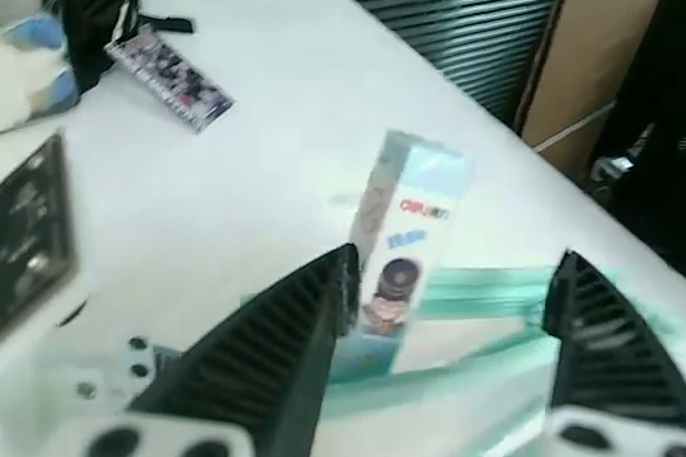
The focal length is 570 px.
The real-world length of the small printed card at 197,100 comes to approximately 9.6 cm.
